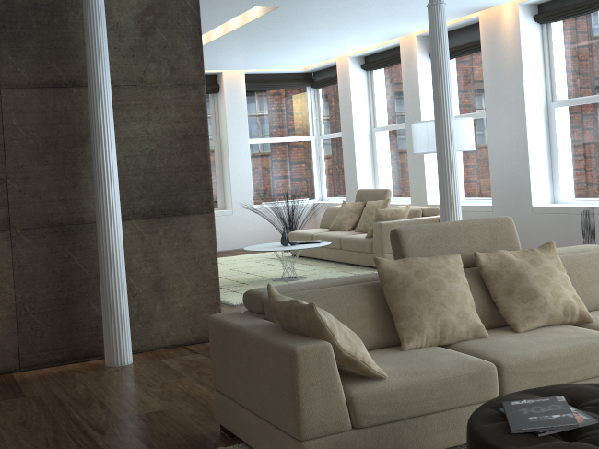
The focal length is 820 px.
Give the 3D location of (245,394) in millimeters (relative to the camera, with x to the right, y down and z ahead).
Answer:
(-247, 770, 3769)

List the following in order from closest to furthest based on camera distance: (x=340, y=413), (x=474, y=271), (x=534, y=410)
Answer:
(x=534, y=410) → (x=340, y=413) → (x=474, y=271)

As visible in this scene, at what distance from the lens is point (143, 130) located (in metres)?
6.08

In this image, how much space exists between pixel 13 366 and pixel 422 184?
6969mm

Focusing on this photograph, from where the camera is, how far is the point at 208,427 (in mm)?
4260

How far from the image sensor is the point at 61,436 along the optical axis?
13.9 ft

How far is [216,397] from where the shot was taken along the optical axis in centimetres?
414

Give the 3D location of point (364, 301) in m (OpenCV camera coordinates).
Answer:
(0.32, 0.38, 4.12)

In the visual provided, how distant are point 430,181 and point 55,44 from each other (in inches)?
263

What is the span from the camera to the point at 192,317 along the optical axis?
6.30m

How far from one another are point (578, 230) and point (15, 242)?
5.95m

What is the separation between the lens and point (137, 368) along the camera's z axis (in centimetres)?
566

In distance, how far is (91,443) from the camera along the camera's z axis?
4116 millimetres

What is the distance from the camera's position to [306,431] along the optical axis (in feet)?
10.9

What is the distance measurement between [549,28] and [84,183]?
605cm

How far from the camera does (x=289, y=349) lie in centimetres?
331

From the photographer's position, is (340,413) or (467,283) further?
(467,283)

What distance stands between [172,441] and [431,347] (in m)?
1.35

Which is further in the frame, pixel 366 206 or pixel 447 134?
pixel 366 206

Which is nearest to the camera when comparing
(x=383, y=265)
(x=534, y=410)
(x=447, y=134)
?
(x=534, y=410)

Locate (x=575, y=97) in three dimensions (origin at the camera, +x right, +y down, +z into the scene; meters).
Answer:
(3.09, -1.43, 9.26)

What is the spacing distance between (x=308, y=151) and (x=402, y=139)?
2.71 metres
